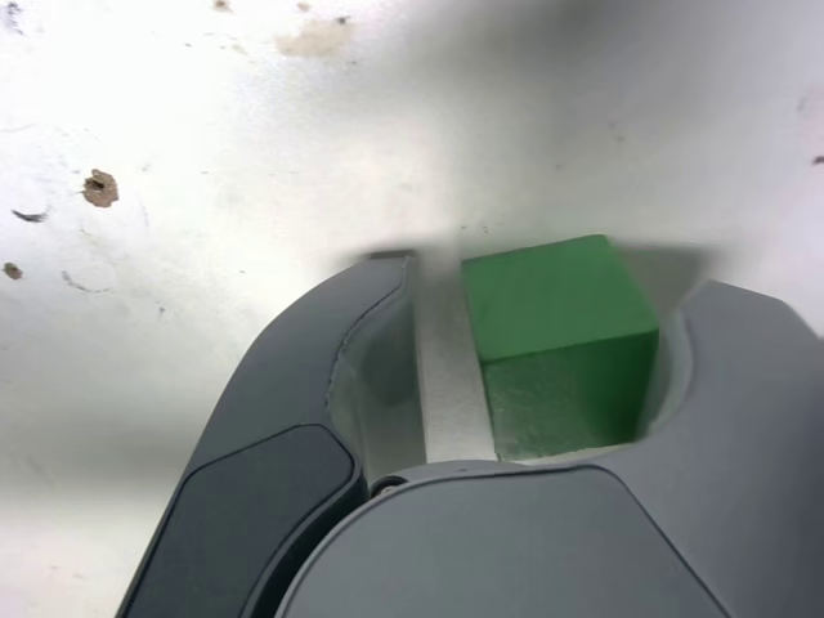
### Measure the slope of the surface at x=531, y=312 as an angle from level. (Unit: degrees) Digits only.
87

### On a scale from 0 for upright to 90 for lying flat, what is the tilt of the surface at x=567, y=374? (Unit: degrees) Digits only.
84

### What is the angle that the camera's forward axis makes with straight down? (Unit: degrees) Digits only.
38

